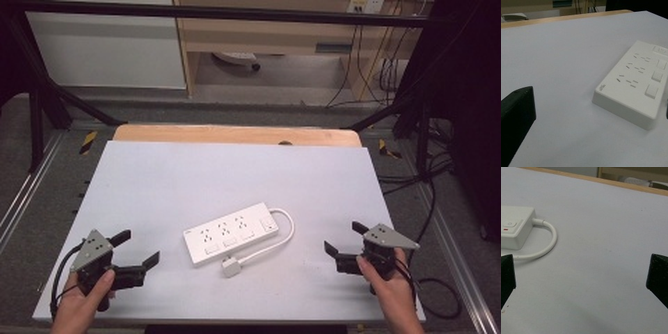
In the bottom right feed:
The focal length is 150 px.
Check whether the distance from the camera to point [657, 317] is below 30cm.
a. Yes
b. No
a
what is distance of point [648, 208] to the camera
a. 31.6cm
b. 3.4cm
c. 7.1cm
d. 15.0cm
a
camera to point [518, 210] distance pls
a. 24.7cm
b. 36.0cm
a
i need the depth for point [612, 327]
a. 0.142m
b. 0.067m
a
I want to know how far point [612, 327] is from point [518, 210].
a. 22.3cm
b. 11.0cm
a
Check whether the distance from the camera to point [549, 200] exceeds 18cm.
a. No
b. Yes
b
